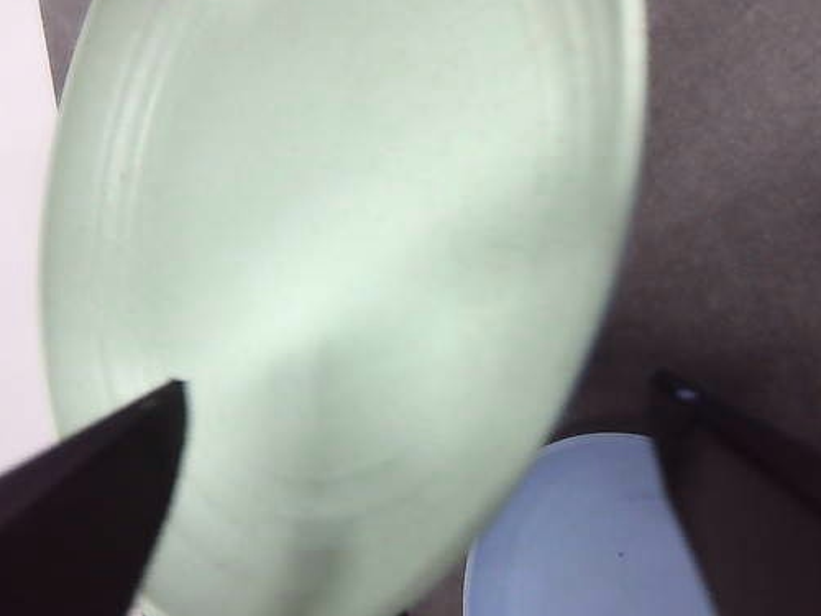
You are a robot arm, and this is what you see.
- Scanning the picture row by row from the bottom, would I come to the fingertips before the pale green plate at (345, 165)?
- Yes.
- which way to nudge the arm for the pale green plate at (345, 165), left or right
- Left.
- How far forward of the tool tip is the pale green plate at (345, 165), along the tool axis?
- Approx. 56 millimetres.
